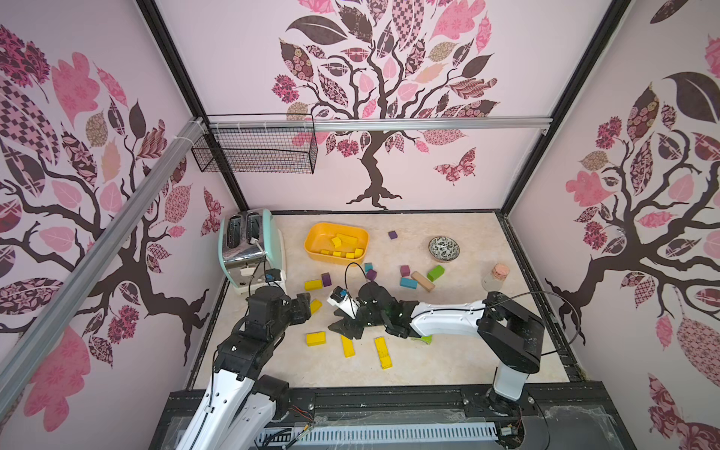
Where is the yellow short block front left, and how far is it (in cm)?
(316, 339), 85.5 cm
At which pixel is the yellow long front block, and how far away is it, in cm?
(380, 342), 85.9 cm
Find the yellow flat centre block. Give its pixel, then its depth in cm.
(347, 240), 111.6 cm
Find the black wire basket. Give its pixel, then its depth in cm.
(254, 151), 123.6 cm
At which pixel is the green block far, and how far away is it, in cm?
(437, 272), 102.6 cm
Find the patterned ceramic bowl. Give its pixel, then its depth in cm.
(442, 248), 108.9 cm
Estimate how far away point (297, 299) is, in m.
0.654
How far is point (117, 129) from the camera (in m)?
0.617
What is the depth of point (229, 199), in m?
1.136
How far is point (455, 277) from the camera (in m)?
1.023
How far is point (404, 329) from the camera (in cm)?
63.9
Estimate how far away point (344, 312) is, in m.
0.726
